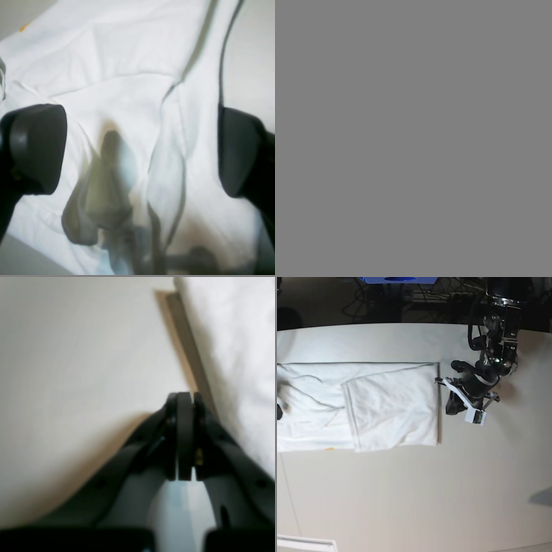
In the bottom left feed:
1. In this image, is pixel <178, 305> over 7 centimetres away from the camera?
yes
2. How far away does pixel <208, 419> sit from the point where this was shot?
approx. 9.4 centimetres
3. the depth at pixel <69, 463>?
approx. 14.8 centimetres
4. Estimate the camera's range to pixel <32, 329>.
approx. 16.5 centimetres
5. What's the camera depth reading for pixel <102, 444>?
approx. 15.0 centimetres
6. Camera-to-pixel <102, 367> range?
approx. 16.3 centimetres
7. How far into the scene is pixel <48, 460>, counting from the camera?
approx. 14.8 centimetres
